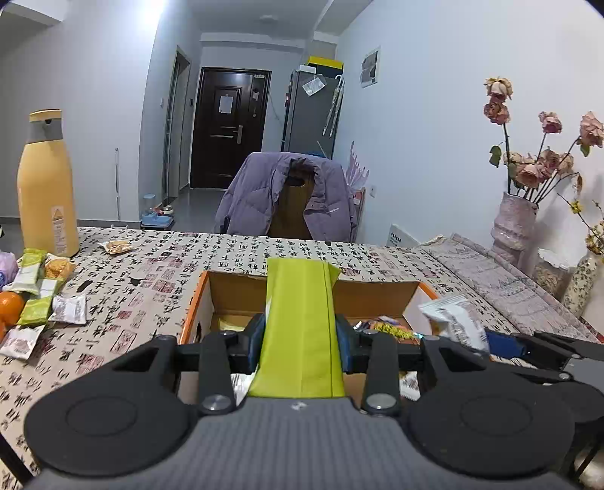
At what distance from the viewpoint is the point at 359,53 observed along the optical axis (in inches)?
86.88

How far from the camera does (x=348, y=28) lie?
2499 mm

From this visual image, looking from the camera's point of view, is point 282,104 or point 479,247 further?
point 282,104

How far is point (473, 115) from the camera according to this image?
0.944 metres

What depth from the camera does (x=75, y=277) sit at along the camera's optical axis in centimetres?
39.6

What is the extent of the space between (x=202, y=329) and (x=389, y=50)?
2.220 metres

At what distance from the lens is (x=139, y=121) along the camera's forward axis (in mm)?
2127

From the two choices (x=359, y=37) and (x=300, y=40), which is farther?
(x=300, y=40)

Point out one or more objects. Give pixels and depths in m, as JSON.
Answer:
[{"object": "green packet", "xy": [300, 324], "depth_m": 0.118}]

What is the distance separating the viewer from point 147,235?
0.619 meters

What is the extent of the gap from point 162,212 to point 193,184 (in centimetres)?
182.5

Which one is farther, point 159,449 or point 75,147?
point 75,147

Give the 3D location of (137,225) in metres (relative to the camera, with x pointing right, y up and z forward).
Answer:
(-1.614, 0.262, 2.471)

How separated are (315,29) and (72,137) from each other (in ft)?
10.440

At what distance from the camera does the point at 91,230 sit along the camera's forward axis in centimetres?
59.5

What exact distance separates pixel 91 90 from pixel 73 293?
109.04 inches

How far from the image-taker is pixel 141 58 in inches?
73.62

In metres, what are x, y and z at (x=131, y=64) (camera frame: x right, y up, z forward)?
(-1.580, 1.767, 1.866)
